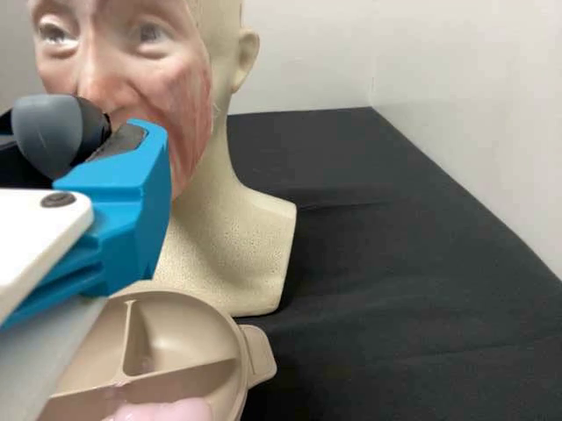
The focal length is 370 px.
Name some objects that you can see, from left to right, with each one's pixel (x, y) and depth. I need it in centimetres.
- mannequin head: [147, 60], 23.0 cm
- beige divided plate: [162, 346], 31.6 cm
- mannequin head: [233, 48], 30.1 cm

